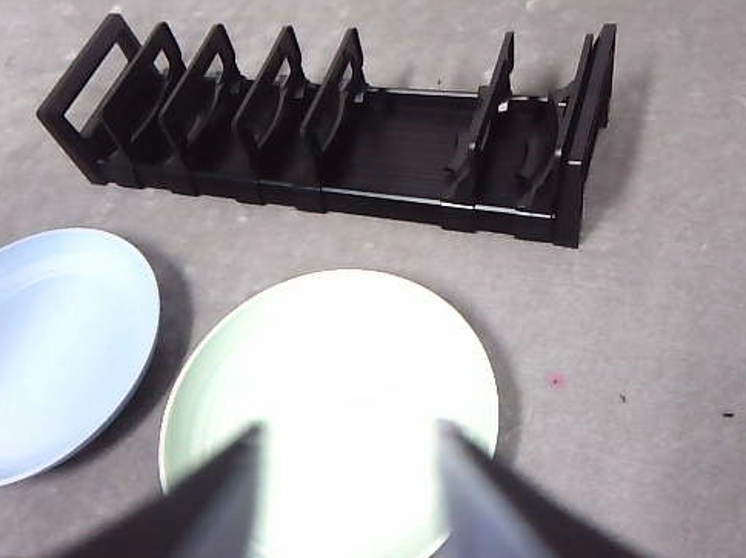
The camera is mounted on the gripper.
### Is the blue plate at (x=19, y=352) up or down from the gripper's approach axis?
Down

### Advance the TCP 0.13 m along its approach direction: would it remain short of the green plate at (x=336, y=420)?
Yes

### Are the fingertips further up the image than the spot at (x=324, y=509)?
Yes

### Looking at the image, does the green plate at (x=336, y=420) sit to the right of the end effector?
No

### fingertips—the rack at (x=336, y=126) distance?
Around 41.5 cm

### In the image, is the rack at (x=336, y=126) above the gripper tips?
Yes

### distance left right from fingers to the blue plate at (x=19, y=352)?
Left 24.8 cm

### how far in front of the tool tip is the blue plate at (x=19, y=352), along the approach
Around 34.4 cm

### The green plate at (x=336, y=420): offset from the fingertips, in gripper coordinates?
Left 1.5 cm, down 14.9 cm, forward 25.4 cm

